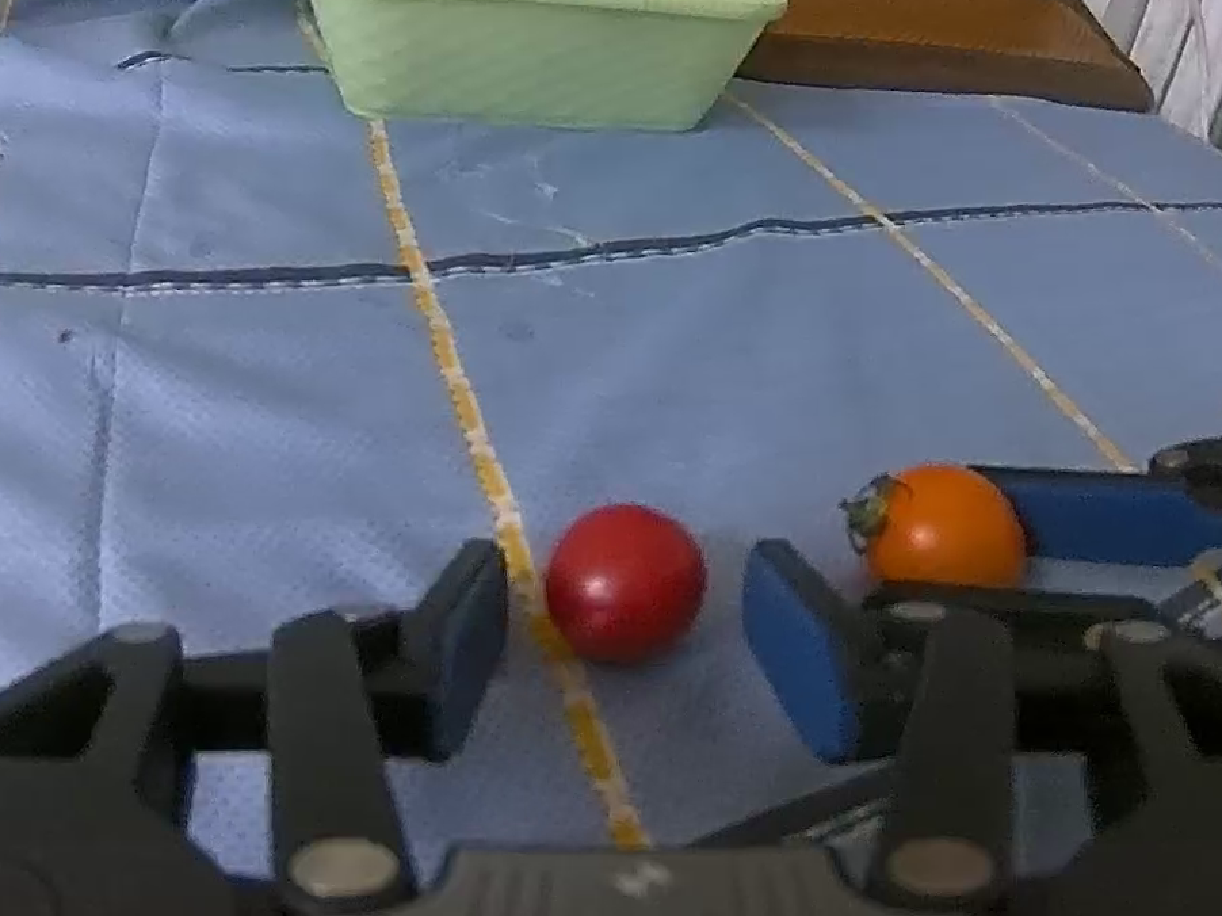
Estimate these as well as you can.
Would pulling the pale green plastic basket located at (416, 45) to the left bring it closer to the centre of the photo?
no

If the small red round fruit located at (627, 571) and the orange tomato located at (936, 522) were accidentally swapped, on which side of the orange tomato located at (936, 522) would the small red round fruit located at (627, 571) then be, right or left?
right

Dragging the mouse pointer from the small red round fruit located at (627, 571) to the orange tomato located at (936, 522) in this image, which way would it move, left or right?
right

